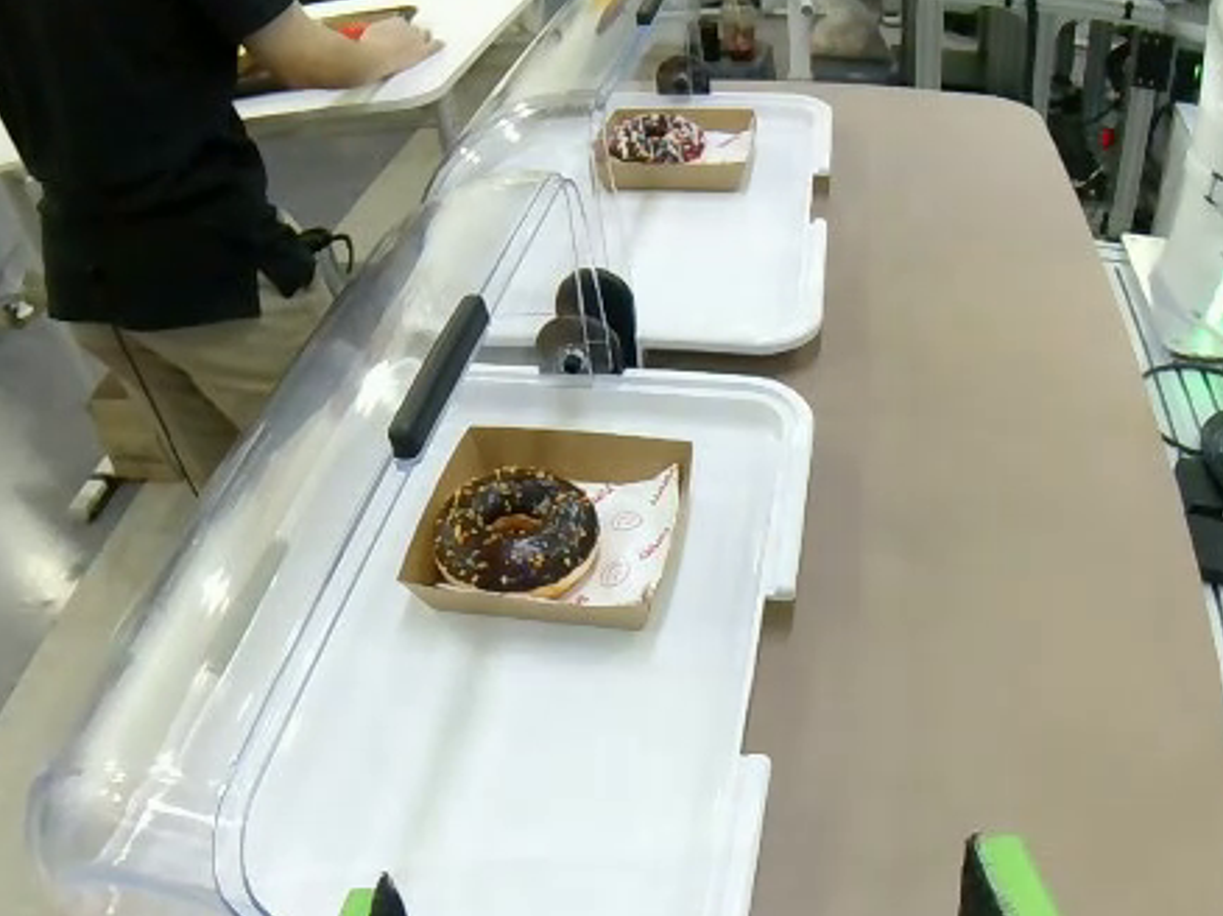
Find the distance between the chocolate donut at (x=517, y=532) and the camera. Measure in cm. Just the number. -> 56.1
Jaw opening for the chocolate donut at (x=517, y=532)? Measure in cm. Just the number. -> 9.1
